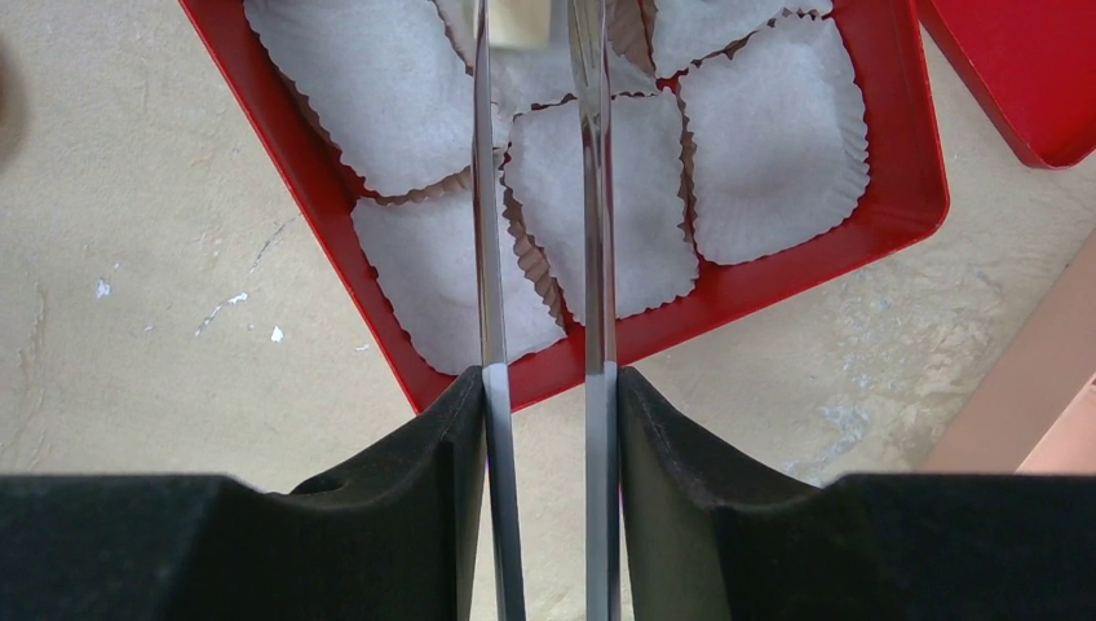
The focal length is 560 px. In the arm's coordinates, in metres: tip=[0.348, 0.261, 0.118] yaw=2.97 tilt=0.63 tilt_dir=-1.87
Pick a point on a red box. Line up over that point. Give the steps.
Red box: pixel (900, 214)
Spot straight below the gripper: (535, 301)
Offset right in the picture ≈ 0.136 m
Offset up in the picture ≈ 0.036 m
Picture right, in the arm's axes = (cos(yaw), sin(yaw)) = (cos(2.97), sin(2.97)) = (-0.985, 0.171)
Picture up, in the arm's axes = (-sin(yaw), cos(yaw)) = (-0.171, -0.985)
Move = offset right * picture right + offset up * picture up = 0.136 * (-0.985, 0.171) + 0.036 * (-0.171, -0.985) = (-0.140, -0.012) m
Target = tip + move = (0.348, 0.261) + (-0.140, -0.012) = (0.208, 0.249) m
Length of the move = sqrt((-0.140)^2 + (-0.012)^2) = 0.141 m
Lined up before moving (within 0.02 m)? 0.141 >= 0.02, so no
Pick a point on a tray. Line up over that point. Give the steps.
Tray: pixel (1017, 48)
Spot straight below the gripper: (535, 301)
Offset right in the picture ≈ 0.204 m
Offset up in the picture ≈ 0.100 m
Picture right, in the arm's axes = (cos(yaw), sin(yaw)) = (cos(2.97), sin(2.97)) = (-0.985, 0.171)
Picture up, in the arm's axes = (-sin(yaw), cos(yaw)) = (-0.171, -0.985)
Move = offset right * picture right + offset up * picture up = 0.204 * (-0.985, 0.171) + 0.100 * (-0.171, -0.985) = (-0.218, -0.064) m
Target = tip + move = (0.348, 0.261) + (-0.218, -0.064) = (0.130, 0.197) m
Length of the move = sqrt((-0.218)^2 + (-0.064)^2) = 0.227 m
Lined up before moving (within 0.02 m)? 0.227 >= 0.02, so no
